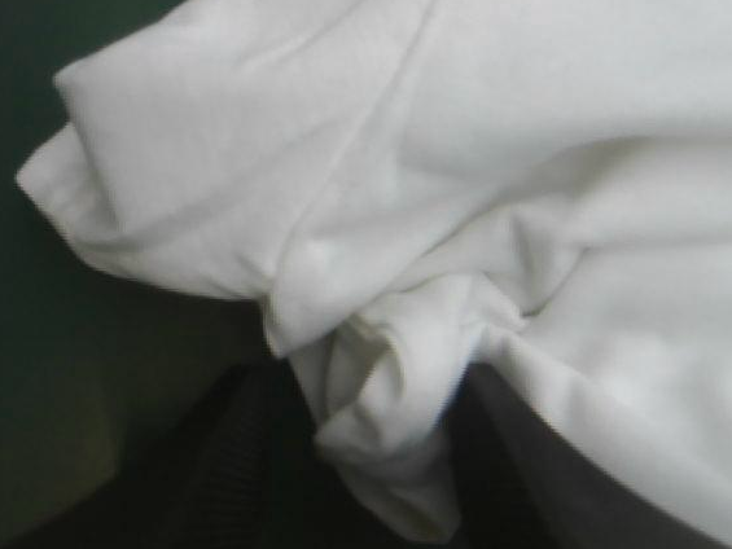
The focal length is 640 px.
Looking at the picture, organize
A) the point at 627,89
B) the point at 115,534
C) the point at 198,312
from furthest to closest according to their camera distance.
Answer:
the point at 198,312 > the point at 627,89 > the point at 115,534

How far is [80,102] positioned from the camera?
4.03 inches

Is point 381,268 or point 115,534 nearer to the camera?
point 115,534

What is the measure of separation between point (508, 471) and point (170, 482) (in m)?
0.043

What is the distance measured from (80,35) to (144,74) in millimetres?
47

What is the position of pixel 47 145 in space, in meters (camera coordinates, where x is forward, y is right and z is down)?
(0.125, -0.063, -0.025)

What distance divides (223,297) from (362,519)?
0.186ft

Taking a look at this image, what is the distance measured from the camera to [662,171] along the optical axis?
0.338 ft

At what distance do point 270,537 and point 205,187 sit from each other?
0.074 meters

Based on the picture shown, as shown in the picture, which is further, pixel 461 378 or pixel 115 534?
pixel 461 378

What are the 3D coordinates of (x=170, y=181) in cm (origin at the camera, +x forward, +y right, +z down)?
(10.0, -3.1, -1.5)

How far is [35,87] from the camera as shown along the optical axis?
13.5 centimetres

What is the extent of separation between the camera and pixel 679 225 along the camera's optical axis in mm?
104

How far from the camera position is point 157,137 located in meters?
0.100

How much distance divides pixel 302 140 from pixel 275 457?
0.067m

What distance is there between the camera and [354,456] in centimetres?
10.8

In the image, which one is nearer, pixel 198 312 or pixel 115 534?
pixel 115 534

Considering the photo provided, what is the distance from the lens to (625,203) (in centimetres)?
10.3

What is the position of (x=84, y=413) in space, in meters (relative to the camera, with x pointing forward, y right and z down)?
(0.133, -0.057, 0.028)

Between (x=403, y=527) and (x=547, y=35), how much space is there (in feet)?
0.287

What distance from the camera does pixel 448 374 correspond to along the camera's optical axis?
3.99 inches

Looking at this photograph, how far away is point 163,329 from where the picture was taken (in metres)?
0.133

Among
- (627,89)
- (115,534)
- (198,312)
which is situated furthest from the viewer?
(198,312)
